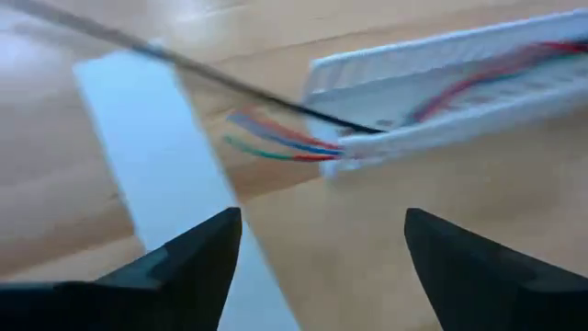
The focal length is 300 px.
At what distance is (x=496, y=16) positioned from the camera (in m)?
0.238

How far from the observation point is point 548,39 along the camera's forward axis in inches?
9.33

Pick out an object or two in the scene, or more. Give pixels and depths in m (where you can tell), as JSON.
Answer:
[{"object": "cables", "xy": [294, 144]}, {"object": "thin black ziptie", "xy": [230, 78], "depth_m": 0.199}]

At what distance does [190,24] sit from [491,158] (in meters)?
0.230

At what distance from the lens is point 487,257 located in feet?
0.222

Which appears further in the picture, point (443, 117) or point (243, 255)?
point (443, 117)

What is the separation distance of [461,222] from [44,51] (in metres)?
0.288

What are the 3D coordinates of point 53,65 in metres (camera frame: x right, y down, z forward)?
(-0.154, -0.065, 0.186)

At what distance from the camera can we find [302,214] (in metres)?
0.178

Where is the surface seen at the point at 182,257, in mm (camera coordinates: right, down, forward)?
(-26, 20, 67)

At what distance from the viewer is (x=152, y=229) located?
0.540ft

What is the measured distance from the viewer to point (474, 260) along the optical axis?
2.74 inches

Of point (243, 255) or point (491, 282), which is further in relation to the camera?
point (243, 255)

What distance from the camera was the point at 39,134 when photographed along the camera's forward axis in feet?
0.565

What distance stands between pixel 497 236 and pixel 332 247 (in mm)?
108

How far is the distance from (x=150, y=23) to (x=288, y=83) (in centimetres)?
10.5

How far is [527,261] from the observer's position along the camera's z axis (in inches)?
2.59
